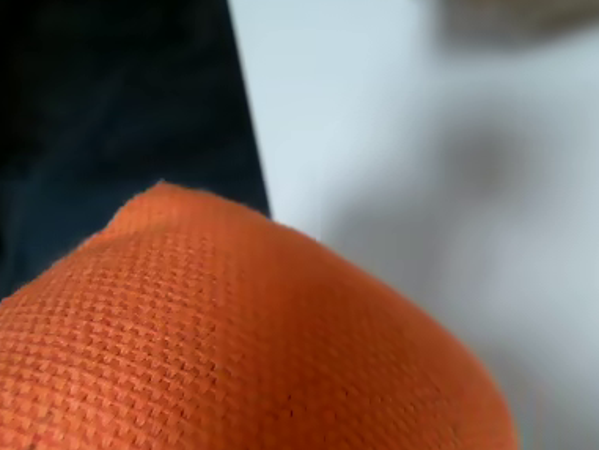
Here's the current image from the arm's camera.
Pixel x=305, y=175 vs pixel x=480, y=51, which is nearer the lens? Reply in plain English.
Pixel x=480, y=51 is nearer.
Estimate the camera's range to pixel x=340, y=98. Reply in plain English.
8.9 inches, roughly.
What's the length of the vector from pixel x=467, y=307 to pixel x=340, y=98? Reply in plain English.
It comes to 3.9 inches.
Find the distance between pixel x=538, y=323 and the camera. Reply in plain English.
7.8 inches from the camera.
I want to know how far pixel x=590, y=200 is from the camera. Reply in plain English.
Looks like 6.9 inches.
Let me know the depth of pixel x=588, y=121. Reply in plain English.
I'd say 6.8 inches.
